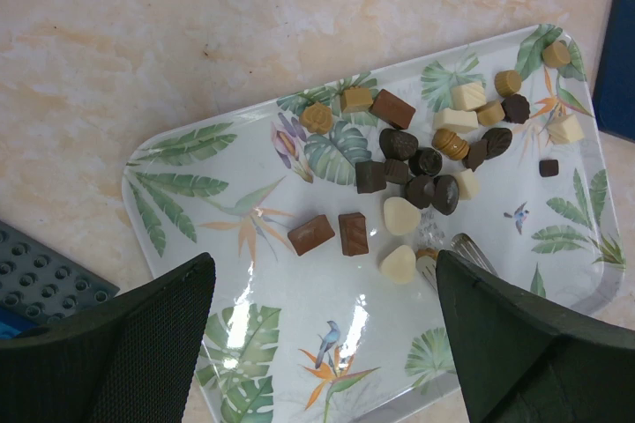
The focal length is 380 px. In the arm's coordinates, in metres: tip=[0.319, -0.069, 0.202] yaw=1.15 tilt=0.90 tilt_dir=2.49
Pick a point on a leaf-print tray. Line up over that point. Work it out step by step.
Leaf-print tray: pixel (325, 348)
Spot straight below the gripper: (266, 233)
Error right in the picture ≈ 0.053 m
Error up in the picture ≈ -0.104 m
Picture right, in the arm's axes = (cos(yaw), sin(yaw)) = (cos(1.15), sin(1.15)) = (0.408, 0.913)
Picture up, in the arm's axes = (-sin(yaw), cos(yaw)) = (-0.913, 0.408)
Move = error right × picture right + error up × picture up = 0.053 × (0.408, 0.913) + (-0.104) × (-0.913, 0.408) = (0.117, 0.006) m
Target = tip + move = (0.319, -0.069) + (0.117, 0.006) = (0.436, -0.063) m
Distance to move = √(0.117² + 0.006²) = 0.117 m
Lined up before moving (within 0.02 m)? 0.117 ≥ 0.02, so no
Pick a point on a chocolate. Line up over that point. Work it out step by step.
Chocolate: pixel (307, 237)
Spot straight below the gripper: (266, 233)
Error right in the picture ≈ 0.031 m
Error up in the picture ≈ -0.003 m
Picture right, in the arm's axes = (cos(yaw), sin(yaw)) = (cos(1.15), sin(1.15)) = (0.408, 0.913)
Picture up, in the arm's axes = (-sin(yaw), cos(yaw)) = (-0.913, 0.408)
Move = error right × picture right + error up × picture up = 0.031 × (0.408, 0.913) + (-0.003) × (-0.913, 0.408) = (0.015, 0.027) m
Target = tip + move = (0.319, -0.069) + (0.015, 0.027) = (0.334, -0.042) m
Distance to move = √(0.015² + 0.027²) = 0.031 m
Lined up before moving (within 0.02 m)? 0.031 ≥ 0.02, so no
